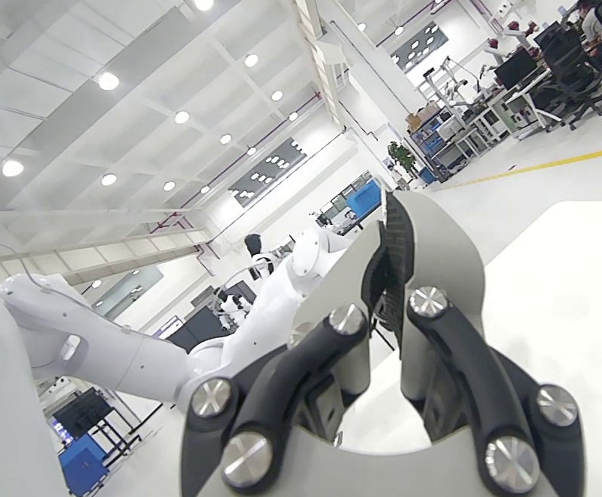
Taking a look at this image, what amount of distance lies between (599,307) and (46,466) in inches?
24.79

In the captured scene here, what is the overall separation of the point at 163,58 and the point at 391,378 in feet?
14.566

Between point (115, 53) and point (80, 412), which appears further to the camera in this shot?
point (80, 412)

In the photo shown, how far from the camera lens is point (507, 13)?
5399mm

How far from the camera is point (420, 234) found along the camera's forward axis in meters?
0.104

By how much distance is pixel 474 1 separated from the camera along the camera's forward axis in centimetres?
580.2

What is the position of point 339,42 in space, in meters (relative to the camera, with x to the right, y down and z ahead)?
(0.562, -3.066, 5.045)

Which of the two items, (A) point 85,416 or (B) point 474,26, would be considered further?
(B) point 474,26

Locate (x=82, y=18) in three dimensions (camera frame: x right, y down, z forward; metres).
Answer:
(-1.856, -1.933, 3.067)

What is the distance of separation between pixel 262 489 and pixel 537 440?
0.051 m

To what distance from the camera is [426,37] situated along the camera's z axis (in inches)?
240.14

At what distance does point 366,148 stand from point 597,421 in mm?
6597

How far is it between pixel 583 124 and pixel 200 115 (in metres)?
5.043

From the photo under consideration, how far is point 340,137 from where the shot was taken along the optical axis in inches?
257.50

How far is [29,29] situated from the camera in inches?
118.02

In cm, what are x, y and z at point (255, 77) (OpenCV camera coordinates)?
(-69.0, -263.4, 547.9)

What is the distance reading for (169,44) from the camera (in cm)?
394.1

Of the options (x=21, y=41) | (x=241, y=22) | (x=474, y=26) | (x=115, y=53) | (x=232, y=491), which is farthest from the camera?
(x=474, y=26)

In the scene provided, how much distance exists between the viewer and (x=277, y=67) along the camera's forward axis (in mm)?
5581

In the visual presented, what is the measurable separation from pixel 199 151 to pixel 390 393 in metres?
6.157

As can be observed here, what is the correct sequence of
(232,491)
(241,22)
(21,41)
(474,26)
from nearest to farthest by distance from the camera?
(232,491)
(21,41)
(241,22)
(474,26)

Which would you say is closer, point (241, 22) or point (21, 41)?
point (21, 41)

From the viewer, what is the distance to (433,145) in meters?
6.052
